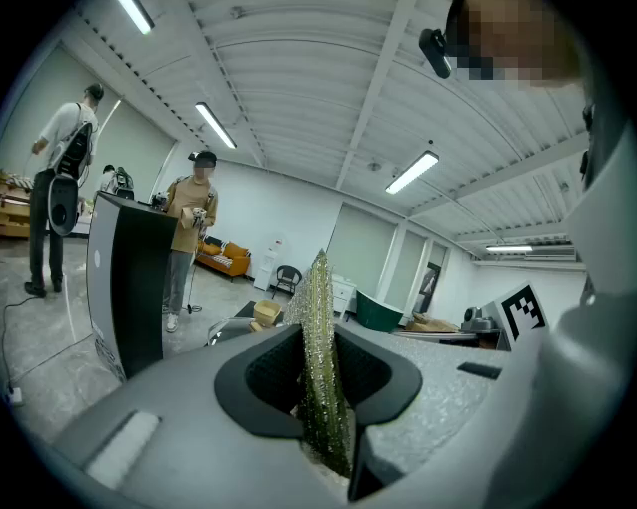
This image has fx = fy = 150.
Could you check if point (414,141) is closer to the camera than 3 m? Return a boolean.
true

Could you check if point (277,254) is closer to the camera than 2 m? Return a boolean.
false

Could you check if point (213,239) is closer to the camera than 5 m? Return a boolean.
true

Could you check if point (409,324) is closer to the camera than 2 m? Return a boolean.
false

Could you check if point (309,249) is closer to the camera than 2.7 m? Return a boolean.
false

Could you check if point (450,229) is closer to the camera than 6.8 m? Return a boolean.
true

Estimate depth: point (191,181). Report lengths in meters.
About 1.03 m from the camera.

